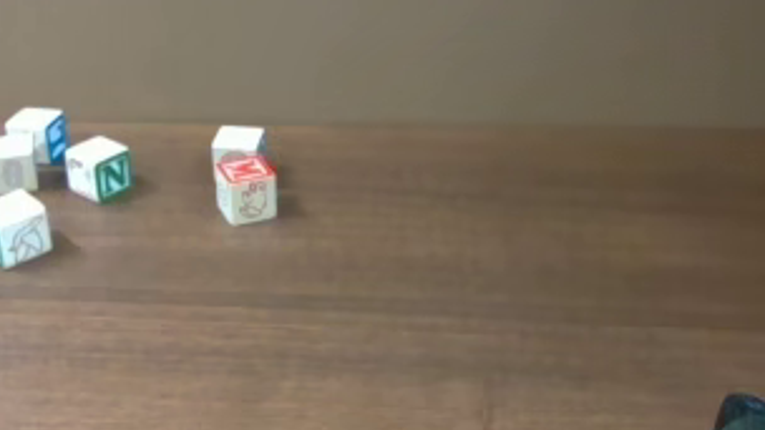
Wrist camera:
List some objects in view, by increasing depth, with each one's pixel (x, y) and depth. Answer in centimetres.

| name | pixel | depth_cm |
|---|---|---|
| white letter block | [245, 187] | 49.8 |
| white letter block | [99, 169] | 52.2 |
| white letter block | [232, 142] | 54.3 |
| white letter block | [46, 126] | 56.5 |

